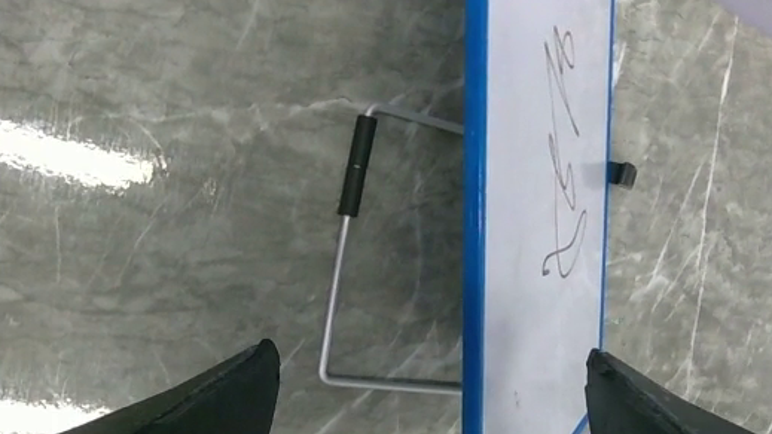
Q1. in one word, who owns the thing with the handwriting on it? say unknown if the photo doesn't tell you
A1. unknown

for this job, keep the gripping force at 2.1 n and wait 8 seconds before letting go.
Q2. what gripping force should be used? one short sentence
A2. the gripping force should be 2.1 n.

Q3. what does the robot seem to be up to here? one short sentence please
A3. it seems to be reaching toward a whiteboard, maybe to wipe or handle it, though the exact task isn't clear.

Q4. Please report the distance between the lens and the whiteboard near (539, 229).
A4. ~224 millimeters.

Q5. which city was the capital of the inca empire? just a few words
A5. cusco, in modern peru

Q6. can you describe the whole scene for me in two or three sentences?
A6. a white board with a blue edge and some dark handwriting sits over a shiny grey, marble-look surface. a bent metal rod with a black grip sticks out from its left side, and a small black piece pokes out on the right. two dark gripper fingers show at the bottom of the view.

